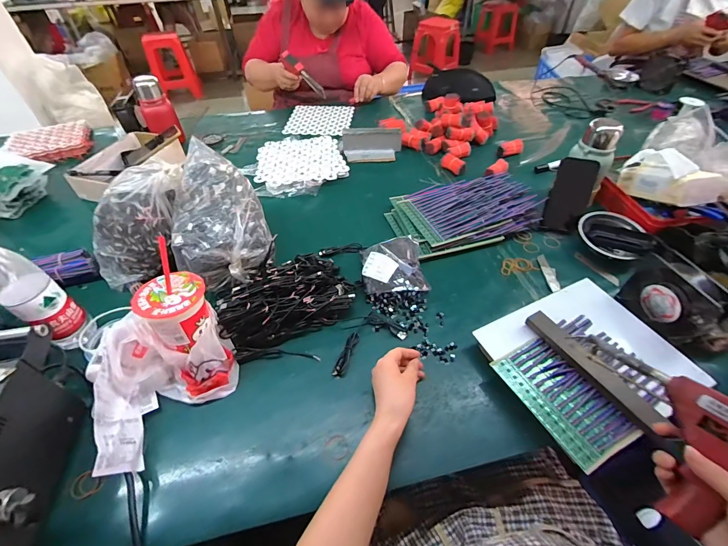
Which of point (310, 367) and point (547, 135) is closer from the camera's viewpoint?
point (310, 367)

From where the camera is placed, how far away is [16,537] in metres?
0.372

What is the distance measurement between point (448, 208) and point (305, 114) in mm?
720

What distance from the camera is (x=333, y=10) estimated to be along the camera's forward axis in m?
1.166

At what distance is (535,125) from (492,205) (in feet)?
2.554

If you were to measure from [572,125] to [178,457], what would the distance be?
1400mm

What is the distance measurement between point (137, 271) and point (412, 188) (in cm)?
64.2

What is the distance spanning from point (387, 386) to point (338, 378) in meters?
0.104

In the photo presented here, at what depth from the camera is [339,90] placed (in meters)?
1.387

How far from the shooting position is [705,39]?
1.502 m

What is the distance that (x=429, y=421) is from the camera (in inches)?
18.99

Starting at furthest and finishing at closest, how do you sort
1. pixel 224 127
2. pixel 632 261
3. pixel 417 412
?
pixel 224 127 → pixel 632 261 → pixel 417 412

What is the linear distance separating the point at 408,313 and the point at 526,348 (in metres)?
0.197

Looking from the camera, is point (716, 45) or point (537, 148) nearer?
point (537, 148)

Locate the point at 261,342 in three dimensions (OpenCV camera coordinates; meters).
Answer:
(-0.170, 0.115, 0.567)

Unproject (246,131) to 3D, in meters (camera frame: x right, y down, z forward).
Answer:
(-0.383, -0.460, 1.106)

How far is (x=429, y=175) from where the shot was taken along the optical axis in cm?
93.0

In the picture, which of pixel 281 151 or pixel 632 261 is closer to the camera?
pixel 632 261

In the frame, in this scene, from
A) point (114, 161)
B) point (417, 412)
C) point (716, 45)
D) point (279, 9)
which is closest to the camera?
point (417, 412)

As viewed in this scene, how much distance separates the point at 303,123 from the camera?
1.148 metres

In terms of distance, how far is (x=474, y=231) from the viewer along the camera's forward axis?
0.710m

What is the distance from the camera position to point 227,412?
49.9cm

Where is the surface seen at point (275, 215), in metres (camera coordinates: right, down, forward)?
(-0.211, -0.138, 0.813)
